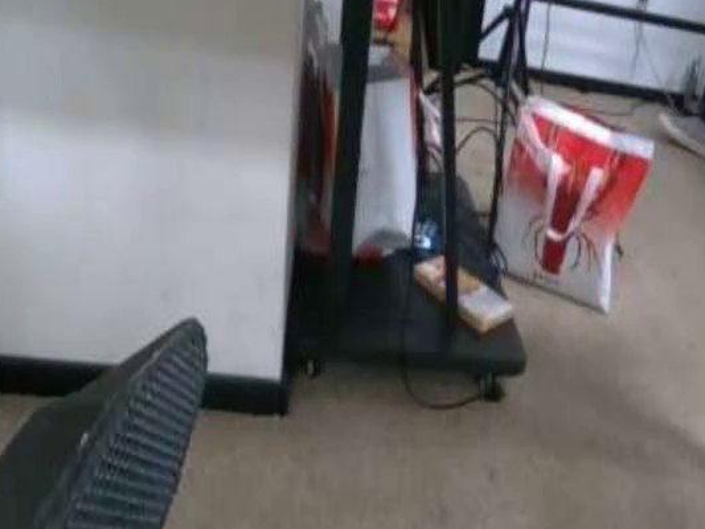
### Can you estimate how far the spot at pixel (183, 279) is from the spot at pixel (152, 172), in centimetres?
12.8

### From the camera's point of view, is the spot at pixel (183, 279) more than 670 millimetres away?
Yes

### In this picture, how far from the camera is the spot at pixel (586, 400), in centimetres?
116.1

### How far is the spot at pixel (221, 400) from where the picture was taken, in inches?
40.2

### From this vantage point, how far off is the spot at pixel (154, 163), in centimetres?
89.9

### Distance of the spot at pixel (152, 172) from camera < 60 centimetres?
No

